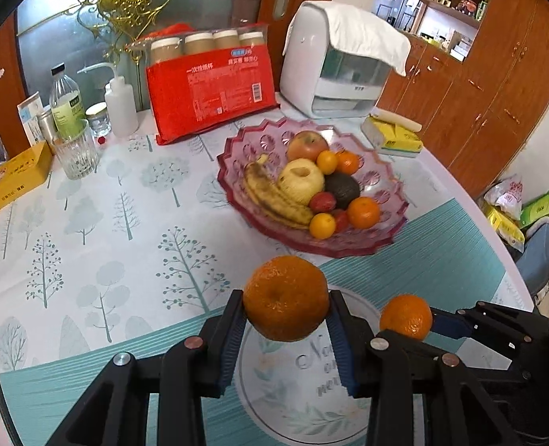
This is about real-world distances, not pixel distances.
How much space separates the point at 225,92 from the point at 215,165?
15.8 centimetres

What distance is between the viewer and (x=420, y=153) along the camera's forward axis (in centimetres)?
57.4

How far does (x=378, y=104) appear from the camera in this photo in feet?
6.53

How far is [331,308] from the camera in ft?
0.35

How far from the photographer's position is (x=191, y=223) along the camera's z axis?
32.5 cm

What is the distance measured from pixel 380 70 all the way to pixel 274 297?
64.7 cm

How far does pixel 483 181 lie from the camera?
129.2 centimetres

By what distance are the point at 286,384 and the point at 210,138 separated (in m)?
0.43

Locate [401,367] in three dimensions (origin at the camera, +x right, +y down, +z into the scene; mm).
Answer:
(39, 45, 59)

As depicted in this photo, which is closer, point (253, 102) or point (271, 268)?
point (271, 268)

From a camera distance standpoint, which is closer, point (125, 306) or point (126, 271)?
point (125, 306)

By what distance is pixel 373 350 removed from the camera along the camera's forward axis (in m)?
0.07

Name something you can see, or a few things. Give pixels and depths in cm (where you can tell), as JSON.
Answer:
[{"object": "spotted banana", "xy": [272, 197], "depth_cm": 30.6}, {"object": "dimpled orange", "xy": [285, 303], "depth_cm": 9.6}, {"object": "round table", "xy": [84, 244], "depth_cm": 27.3}, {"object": "scalloped pink glass bowl", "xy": [387, 220]}]

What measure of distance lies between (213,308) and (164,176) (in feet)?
0.78

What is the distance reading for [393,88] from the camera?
1773 millimetres

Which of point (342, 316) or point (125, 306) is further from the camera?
point (125, 306)

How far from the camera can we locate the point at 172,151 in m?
0.41

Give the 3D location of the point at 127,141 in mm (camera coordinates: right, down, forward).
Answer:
(-300, -170, 417)
